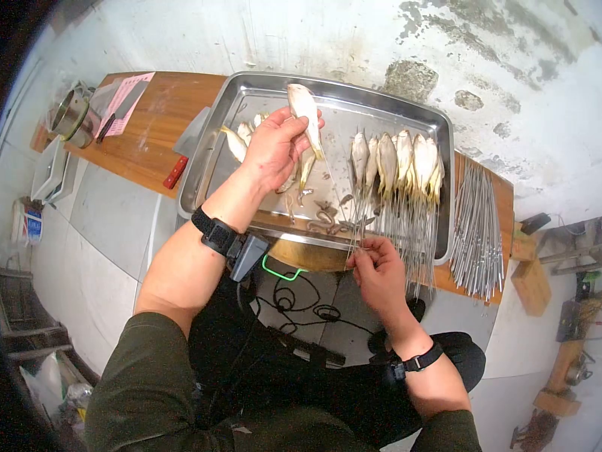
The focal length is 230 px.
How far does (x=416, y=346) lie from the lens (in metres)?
0.275

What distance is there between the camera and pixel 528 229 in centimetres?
68.9

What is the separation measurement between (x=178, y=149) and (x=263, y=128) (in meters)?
0.408

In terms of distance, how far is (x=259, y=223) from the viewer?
0.464 meters

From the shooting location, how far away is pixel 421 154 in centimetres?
42.5

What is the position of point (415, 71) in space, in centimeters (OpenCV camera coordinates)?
(24.6, -36.0, 39.3)

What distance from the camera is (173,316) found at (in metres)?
0.233

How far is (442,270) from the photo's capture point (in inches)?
20.07

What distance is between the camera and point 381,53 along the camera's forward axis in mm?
389

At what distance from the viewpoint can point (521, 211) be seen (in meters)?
0.646

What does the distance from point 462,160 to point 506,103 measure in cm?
26.9

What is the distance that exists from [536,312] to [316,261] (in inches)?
52.74

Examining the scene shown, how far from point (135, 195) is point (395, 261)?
1.107 metres

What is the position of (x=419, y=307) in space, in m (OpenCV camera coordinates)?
(0.423, 0.300, 0.720)

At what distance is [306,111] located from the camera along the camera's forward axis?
31.4 centimetres

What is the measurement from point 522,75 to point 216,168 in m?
0.725

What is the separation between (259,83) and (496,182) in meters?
0.816

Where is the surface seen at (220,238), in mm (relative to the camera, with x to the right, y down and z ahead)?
(-103, 16, 282)
